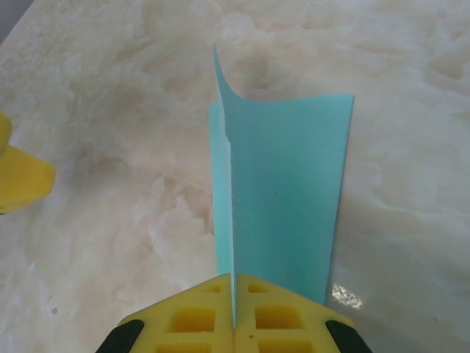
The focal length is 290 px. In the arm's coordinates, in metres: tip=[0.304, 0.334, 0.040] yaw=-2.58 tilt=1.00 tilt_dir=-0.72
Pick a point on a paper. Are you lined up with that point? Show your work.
Paper: pixel (277, 152)
Where the gripper would land if lowered straight down: (266, 297)
Gap right in the image ≈ 0.011 m
Gap up in the image ≈ 0.065 m
Image right, in the arm's axes = (cos(yaw), sin(yaw)) = (cos(-2.58), sin(-2.58)) = (-0.846, -0.533)
Image up, in the arm's axes = (-sin(yaw), cos(yaw)) = (0.533, -0.846)
Move = gap right · image right + gap up · image up = 0.011 · (-0.846, -0.533) + 0.065 · (0.533, -0.846) = (0.025, -0.061) m
Goal = tip + move = (0.304, 0.334) + (0.025, -0.061) = (0.329, 0.273) m
Distance to move = √(0.025² + (-0.061)²) = 0.066 m
Lined up (within 0.02 m)? 0.066 ≥ 0.02, so no
